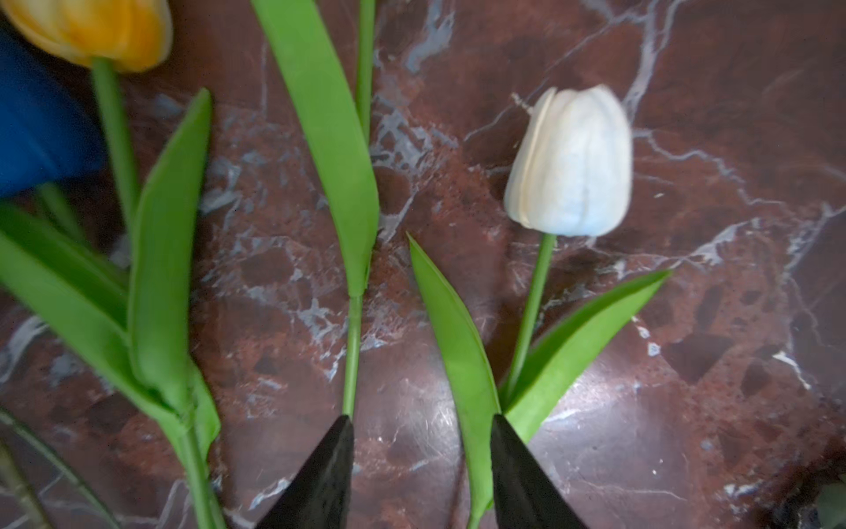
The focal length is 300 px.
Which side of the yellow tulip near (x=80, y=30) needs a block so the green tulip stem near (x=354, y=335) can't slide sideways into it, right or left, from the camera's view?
Right

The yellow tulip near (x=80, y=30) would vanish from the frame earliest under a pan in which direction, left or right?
Right

